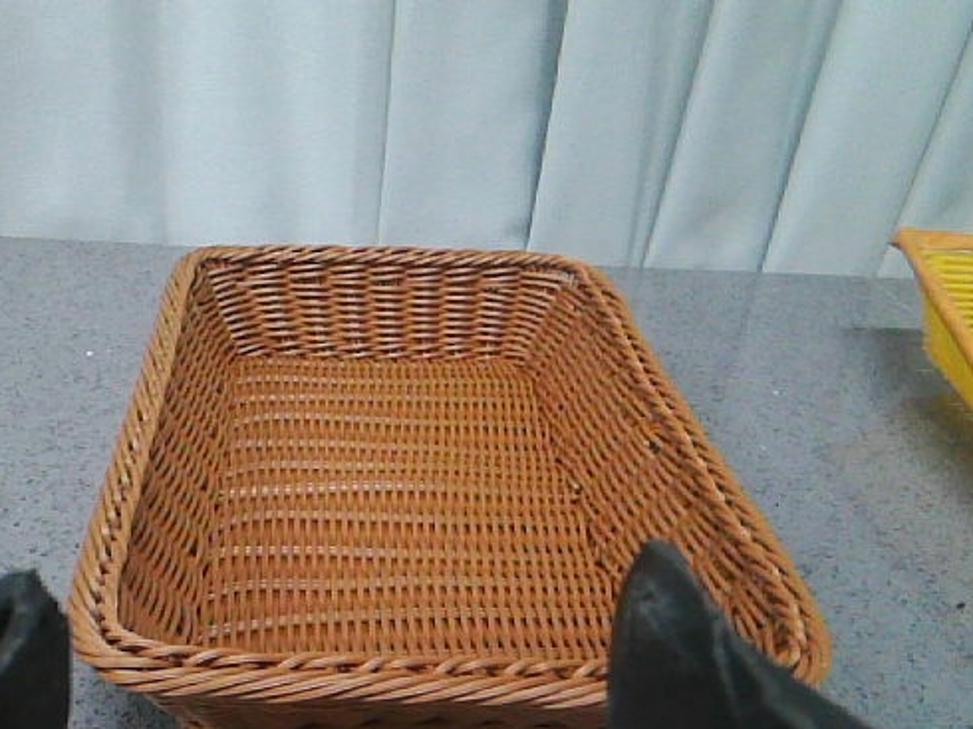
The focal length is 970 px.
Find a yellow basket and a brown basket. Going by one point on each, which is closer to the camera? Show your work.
Yellow basket: pixel (952, 263), depth ≈ 60.3 cm
Brown basket: pixel (396, 467), depth ≈ 47.6 cm
Comparison: 47.6 < 60.3
Closer to the camera: brown basket
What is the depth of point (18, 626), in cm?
9.4
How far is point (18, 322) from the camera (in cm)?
60.6
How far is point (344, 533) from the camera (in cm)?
42.9
